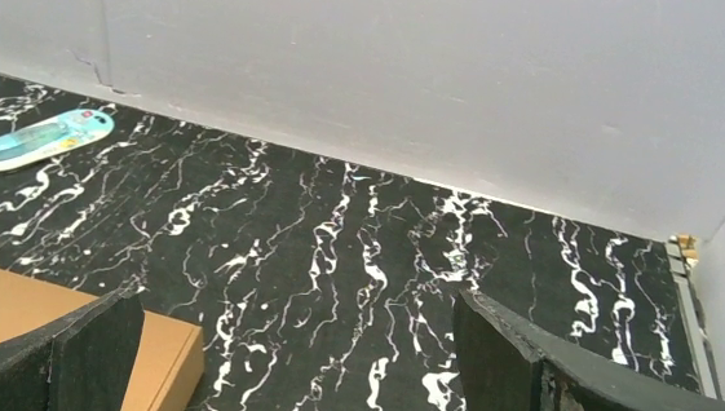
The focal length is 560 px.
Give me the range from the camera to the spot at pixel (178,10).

approx. 67.9 cm

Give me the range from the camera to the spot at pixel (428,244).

approx. 62.2 cm

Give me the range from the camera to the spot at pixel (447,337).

approx. 52.7 cm

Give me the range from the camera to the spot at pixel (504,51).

approx. 62.3 cm

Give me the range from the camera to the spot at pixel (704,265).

approx. 66.9 cm

